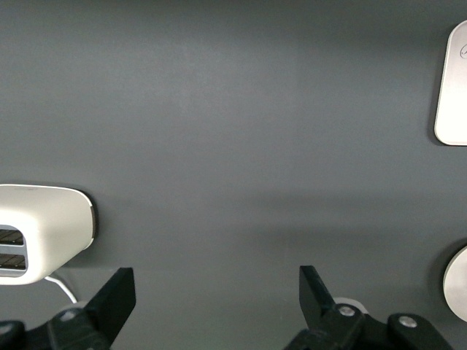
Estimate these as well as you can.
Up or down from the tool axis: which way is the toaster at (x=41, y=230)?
down
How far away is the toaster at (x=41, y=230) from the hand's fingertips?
approximately 40.1 cm
